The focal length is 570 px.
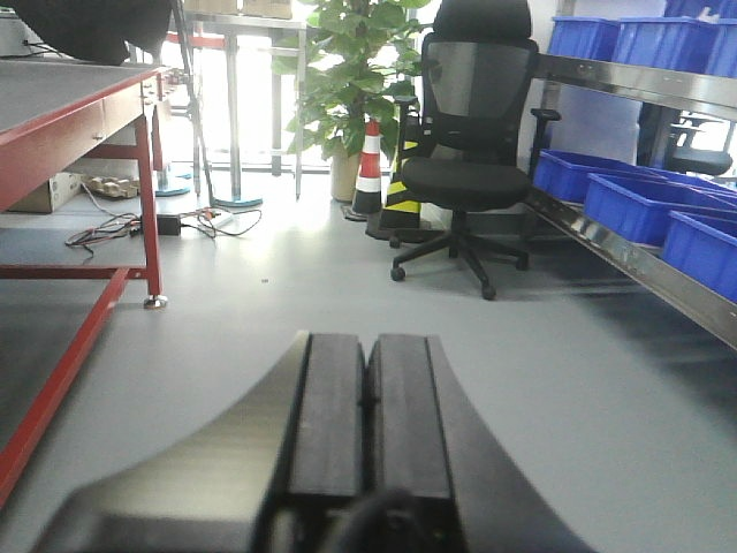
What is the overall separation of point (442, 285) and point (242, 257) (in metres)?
0.855

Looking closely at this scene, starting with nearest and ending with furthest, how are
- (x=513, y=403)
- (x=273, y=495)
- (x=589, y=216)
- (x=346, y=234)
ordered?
(x=273, y=495) → (x=513, y=403) → (x=589, y=216) → (x=346, y=234)

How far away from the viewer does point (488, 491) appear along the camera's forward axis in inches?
2.96

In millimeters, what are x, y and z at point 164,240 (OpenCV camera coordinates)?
(-869, -40, 2571)

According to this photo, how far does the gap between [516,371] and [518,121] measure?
1.161m

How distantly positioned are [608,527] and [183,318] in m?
1.365

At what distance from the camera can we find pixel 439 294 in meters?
2.200

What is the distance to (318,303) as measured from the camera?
206.3cm

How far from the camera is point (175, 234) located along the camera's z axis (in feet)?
8.666

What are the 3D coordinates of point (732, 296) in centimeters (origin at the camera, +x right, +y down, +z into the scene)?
(97.4, 12.4, 147.7)

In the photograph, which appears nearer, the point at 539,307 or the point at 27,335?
the point at 27,335

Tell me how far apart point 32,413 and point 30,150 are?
0.661m

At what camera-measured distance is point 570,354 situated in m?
1.839

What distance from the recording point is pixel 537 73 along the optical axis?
2.428 m

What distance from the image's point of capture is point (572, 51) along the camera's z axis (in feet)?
7.160

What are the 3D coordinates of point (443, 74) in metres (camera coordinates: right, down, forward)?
(0.377, -0.752, 2.448)

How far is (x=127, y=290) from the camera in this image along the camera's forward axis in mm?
2091

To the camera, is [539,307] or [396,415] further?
[539,307]

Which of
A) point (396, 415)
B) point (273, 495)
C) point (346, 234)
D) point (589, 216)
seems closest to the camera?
point (273, 495)

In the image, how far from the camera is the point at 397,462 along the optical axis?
82 mm

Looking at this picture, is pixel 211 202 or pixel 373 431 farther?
pixel 211 202

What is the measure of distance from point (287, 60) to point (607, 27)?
5.350 feet

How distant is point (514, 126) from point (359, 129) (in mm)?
837
